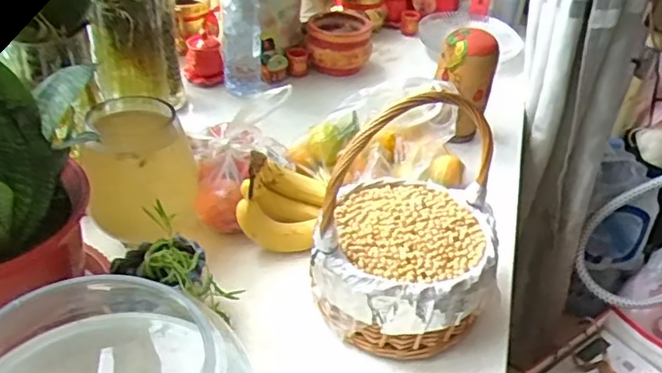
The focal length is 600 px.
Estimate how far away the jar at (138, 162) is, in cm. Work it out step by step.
Opposite edges: (135, 96), (135, 245)
Real span ≈ 17.9 cm
Apparent span = 245 − 96 = 149 px
Distance = focal length × real span ÷ apparent span = 600 × 17.9 ÷ 149 = 72.1 cm
